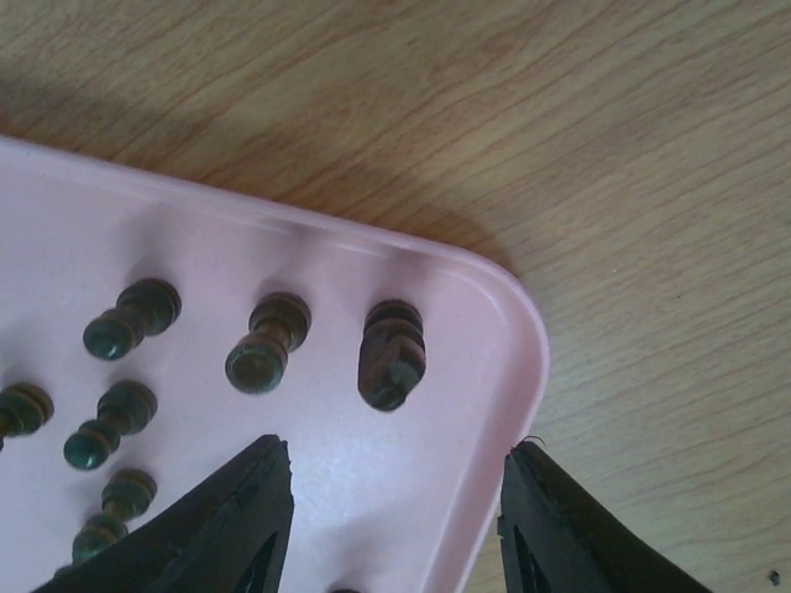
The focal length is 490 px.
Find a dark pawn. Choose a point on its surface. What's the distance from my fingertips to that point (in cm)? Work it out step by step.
Where the fingertips would meet: pixel (401, 467), depth ≈ 9.5 cm
Dark pawn: pixel (146, 309), depth ≈ 12.6 cm
Ahead = object depth - fingertip depth = 12.6 - 9.5 = 3.1 cm
Right of the fingertips ≈ -6.6 cm
Down from the fingertips ≈ -3.0 cm
Distance = sqrt(ahead^2 + right^2 + down^2) = sqrt(3.1^2 + (-6.6)^2 + (-3.0)^2) = 7.9 cm
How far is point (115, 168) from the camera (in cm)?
11.6
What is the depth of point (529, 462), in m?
0.080
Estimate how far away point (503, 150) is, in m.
0.127
